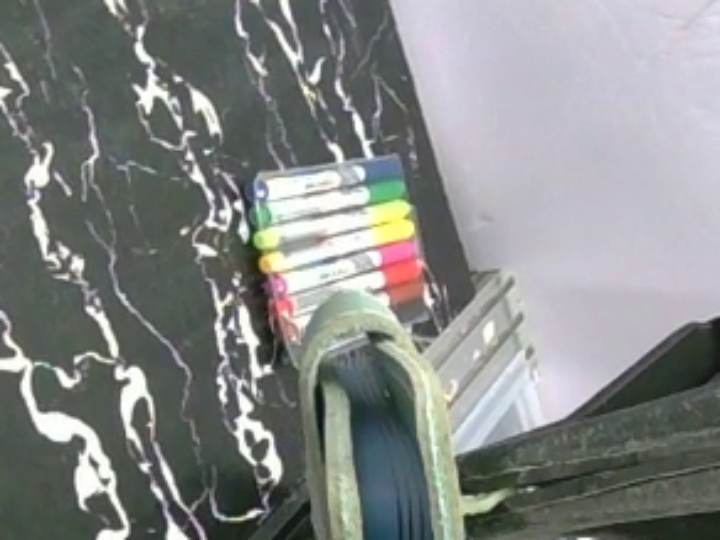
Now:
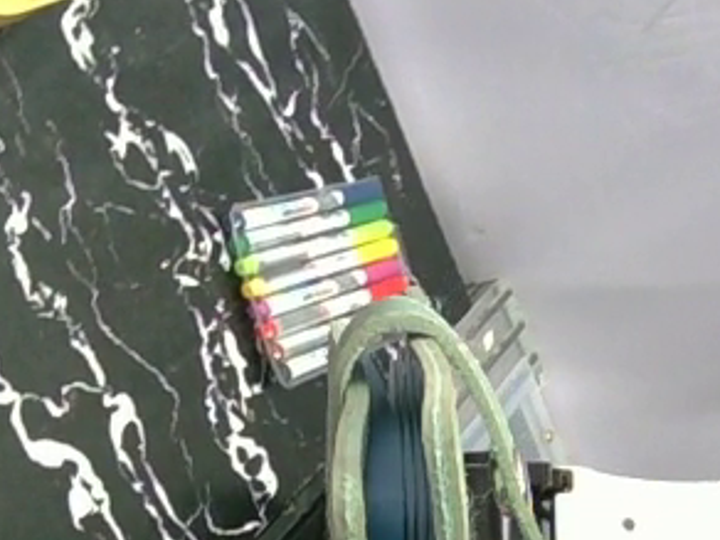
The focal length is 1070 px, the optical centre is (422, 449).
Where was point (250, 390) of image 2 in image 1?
[260, 370]
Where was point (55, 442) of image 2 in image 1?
[64, 415]
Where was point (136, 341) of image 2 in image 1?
[152, 311]
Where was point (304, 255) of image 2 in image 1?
[323, 231]
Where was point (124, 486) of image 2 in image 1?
[131, 466]
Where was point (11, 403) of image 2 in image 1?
[21, 370]
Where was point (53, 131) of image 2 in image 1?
[79, 79]
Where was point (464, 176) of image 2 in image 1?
[478, 160]
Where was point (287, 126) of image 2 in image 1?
[311, 94]
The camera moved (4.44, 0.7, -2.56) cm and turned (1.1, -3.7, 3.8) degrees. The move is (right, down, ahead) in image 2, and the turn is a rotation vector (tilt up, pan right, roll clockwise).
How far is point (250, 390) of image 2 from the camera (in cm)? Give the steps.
Same point in image 1: (260, 370)
Lens distortion: small
Without the rotation = (260, 370) rotated by (-1.1, 3.7, -3.8) degrees = (326, 400)
Parallax in x = 326 − 250 = 76 px
Pixels from centre = 326 − 422 = -96 px
Depth = (focal length × move right − pixels from centre × move ahead) ÷ parallax = (1070 × 4.44 − (-96) × (-2.56)) ÷ 76 = (4750.8 − 245.76) ÷ 76 = 4505.04 ÷ 76 = 59.3 cm
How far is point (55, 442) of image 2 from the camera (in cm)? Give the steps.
Same point in image 1: (64, 415)
Lens distortion: small
Without the rotation = (64, 415) rotated by (-1.1, 3.7, -3.8) degrees = (139, 457)
Parallax in x = 139 − 55 = 84 px
Pixels from centre = 139 − 422 = -283 px
Depth = (focal length × move right − pixels from centre × move ahead) ÷ parallax = (1070 × 4.44 − (-283) × (-2.56)) ÷ 84 = (4750.8 − 724.48) ÷ 84 = 4026.32 ÷ 84 = 47.9 cm
